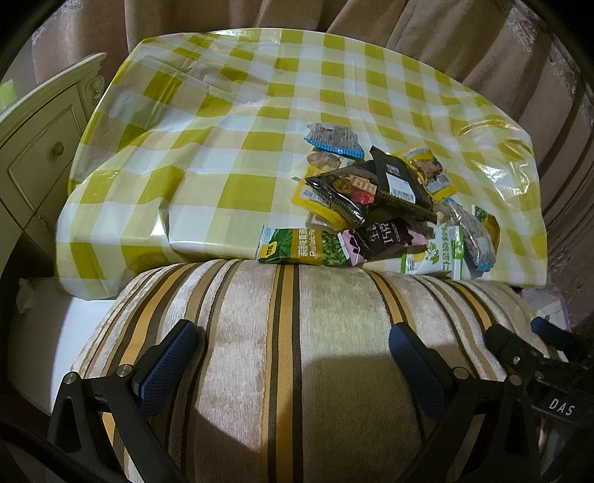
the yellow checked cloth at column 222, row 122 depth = 316 millimetres.
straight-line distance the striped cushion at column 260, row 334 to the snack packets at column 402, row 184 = 175 millimetres.
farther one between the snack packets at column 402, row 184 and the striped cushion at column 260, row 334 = The snack packets.
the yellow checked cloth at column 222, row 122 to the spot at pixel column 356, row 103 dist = 295 millimetres.
